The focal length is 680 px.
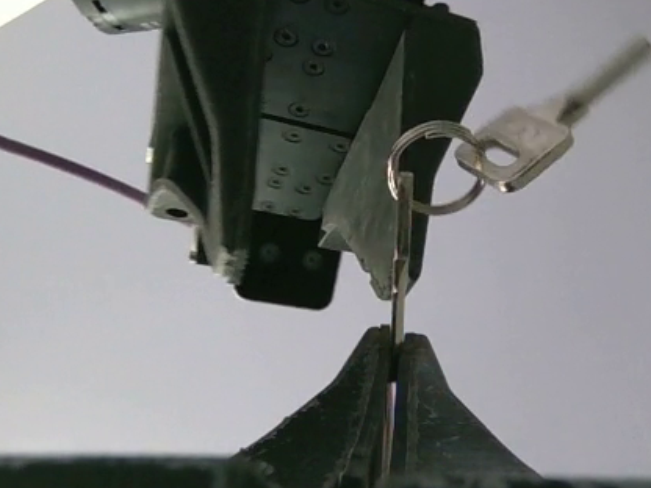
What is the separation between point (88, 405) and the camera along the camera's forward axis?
914mm

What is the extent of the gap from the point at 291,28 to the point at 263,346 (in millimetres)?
646

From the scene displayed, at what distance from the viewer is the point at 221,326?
0.834 metres

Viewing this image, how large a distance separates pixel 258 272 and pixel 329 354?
0.501 m

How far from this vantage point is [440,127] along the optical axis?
160mm

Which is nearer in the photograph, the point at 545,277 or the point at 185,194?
the point at 185,194

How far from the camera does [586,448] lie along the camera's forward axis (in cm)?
69.1

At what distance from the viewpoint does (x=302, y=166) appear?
0.233 metres

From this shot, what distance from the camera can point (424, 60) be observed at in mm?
173

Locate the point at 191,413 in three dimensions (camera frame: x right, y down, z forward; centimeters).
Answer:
(-15.8, 20.5, 84.1)

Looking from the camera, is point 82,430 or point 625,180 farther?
point 82,430

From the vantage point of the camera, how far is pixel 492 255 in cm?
76.3

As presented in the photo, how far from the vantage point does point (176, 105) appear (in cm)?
21.7

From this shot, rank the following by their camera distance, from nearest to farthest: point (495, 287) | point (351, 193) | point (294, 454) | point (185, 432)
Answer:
point (294, 454) → point (351, 193) → point (495, 287) → point (185, 432)

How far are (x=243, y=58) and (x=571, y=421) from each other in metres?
0.658

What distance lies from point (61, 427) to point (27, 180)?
34.1cm

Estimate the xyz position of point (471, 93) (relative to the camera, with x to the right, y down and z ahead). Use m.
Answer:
(0.038, -0.039, 0.173)

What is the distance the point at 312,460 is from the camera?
8.0 centimetres

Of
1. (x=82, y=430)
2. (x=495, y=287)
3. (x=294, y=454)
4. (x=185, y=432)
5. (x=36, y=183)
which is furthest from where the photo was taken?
(x=36, y=183)

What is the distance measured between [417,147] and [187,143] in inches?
3.33

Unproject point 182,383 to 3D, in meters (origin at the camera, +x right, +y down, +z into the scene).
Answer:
(-0.170, 0.171, 0.852)

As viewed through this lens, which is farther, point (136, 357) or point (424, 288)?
point (136, 357)

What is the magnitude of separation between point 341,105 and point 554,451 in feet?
2.022
